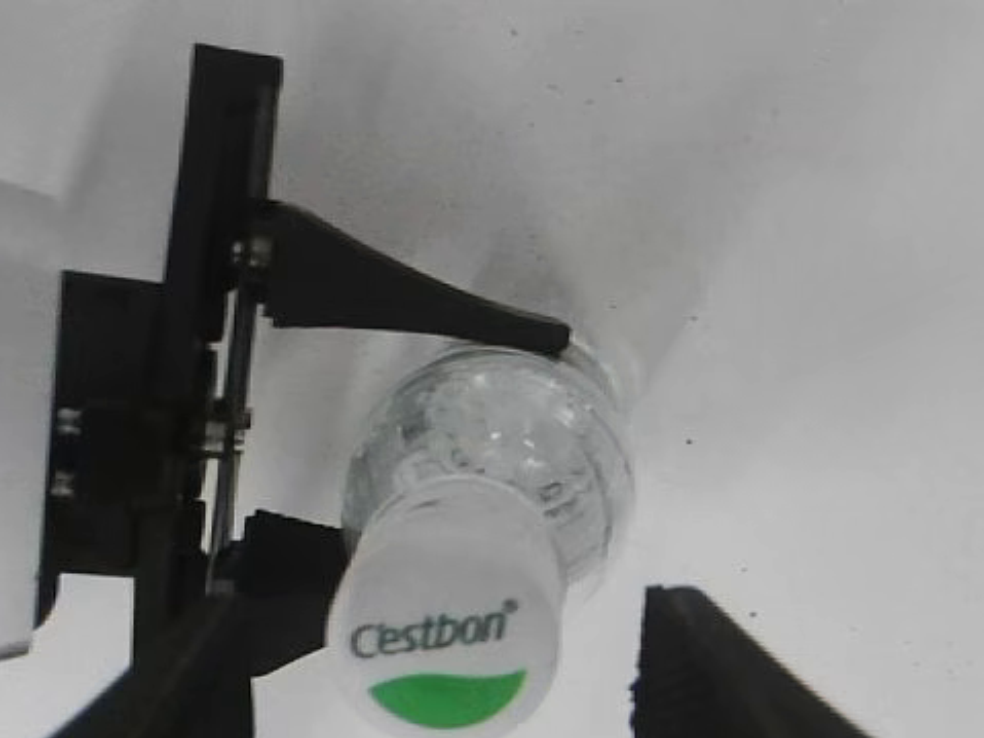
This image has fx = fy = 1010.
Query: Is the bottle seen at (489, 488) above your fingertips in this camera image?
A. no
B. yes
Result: B. yes
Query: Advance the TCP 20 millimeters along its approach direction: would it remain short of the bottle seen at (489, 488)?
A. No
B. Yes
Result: B. Yes
